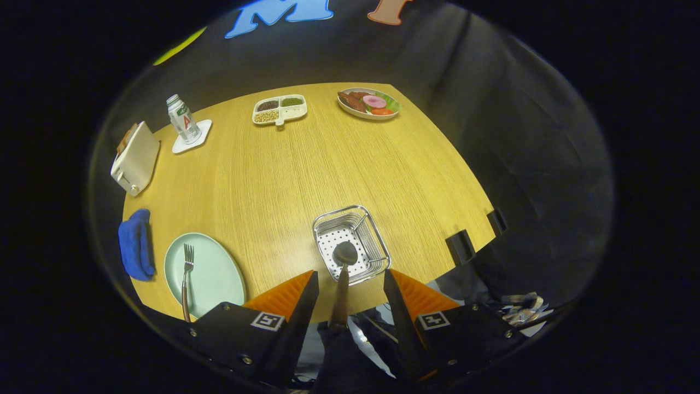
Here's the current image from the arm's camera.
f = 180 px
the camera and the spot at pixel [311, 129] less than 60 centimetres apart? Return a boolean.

True

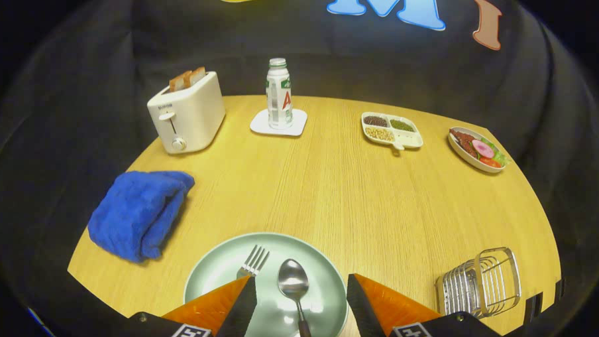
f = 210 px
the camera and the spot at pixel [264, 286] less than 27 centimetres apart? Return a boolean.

True

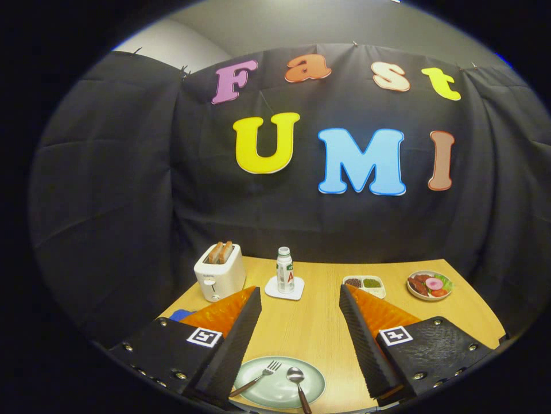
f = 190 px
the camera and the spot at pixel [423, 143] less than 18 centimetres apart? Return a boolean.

False

